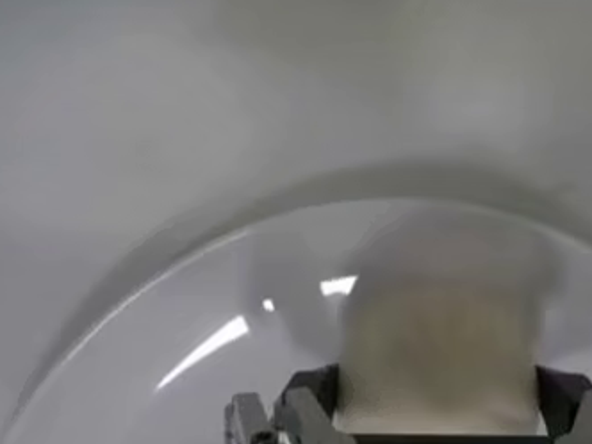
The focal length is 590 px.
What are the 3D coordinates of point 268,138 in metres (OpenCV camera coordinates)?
(-0.010, -0.036, 0.259)

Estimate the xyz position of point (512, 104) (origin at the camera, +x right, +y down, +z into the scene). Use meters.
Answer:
(0.097, -0.053, 0.249)

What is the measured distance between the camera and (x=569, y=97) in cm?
24.6

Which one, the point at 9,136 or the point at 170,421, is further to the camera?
the point at 9,136

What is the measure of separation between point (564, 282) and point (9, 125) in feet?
0.786

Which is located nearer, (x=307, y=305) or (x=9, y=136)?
(x=307, y=305)

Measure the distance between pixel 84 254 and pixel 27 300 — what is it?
0.094 ft

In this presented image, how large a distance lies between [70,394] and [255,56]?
0.507 feet

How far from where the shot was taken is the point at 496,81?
9.90 inches

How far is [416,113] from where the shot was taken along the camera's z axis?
0.253 metres

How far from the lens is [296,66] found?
0.263m

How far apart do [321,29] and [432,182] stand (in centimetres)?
8.4

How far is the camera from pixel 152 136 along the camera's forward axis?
265 millimetres

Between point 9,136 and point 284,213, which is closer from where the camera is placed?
point 284,213

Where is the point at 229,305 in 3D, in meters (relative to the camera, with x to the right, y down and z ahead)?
(-0.024, 0.033, 0.235)

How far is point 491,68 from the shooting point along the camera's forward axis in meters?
0.253

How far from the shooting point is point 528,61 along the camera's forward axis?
25.1 centimetres

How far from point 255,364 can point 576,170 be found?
16.0 cm

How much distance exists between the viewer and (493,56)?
25.3 cm

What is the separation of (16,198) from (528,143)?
0.715 ft

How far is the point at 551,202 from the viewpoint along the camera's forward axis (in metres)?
0.241
